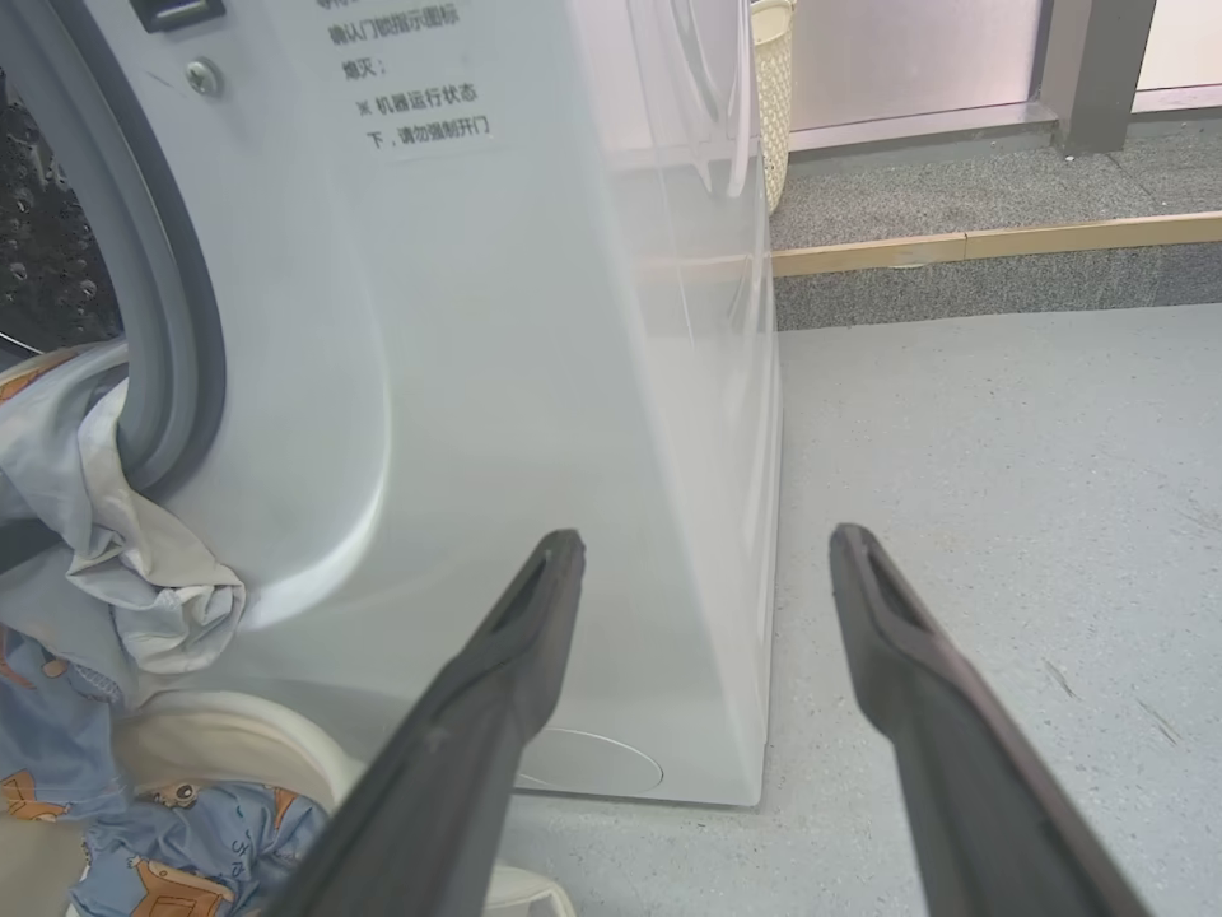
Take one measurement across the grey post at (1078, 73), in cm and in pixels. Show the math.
Real span ≈ 13.1 cm
Endpoints: (1043, 69), (1137, 80)
Apparent span = √((1137 - 1043)² + (80 - 69)²) = 95 px
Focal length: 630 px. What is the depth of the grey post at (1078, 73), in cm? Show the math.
Distance from the camera = focal length · real span / apparent span = 630 · 13.1 / 95 = 86.9 cm
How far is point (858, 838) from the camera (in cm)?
41.7
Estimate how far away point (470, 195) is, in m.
0.146
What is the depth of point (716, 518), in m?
0.271
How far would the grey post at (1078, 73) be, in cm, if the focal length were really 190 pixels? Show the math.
Distance from the camera = focal length · real span / apparent span = 190 · 13.1 / 95 = 26.2 cm
